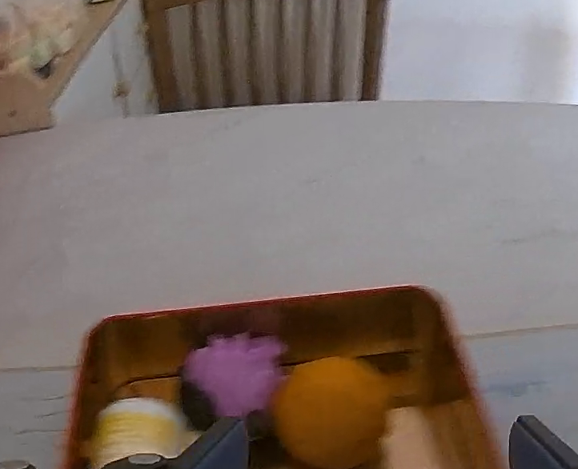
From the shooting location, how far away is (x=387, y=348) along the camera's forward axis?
32.2cm

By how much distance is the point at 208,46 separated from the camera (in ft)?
3.64

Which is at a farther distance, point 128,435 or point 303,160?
point 303,160

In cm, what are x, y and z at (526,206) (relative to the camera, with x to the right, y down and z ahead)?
(18.4, -2.4, 44.4)

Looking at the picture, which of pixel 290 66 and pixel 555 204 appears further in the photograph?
pixel 290 66

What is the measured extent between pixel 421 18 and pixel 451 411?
1.03 m

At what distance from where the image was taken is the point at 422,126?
0.54 m

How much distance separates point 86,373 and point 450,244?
0.855 ft

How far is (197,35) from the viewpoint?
3.573 feet

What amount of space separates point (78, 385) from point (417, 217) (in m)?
0.28

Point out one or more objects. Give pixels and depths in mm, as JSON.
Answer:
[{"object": "desk", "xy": [467, 200], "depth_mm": 453}]

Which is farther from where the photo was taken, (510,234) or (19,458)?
(510,234)

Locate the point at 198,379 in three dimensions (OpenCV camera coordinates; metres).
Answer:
(-0.044, 0.068, 0.278)

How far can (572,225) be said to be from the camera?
1.392 feet

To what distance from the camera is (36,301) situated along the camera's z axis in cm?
39.6

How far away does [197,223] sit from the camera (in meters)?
0.45

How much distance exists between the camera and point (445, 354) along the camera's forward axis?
280 mm

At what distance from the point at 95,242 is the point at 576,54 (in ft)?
3.79
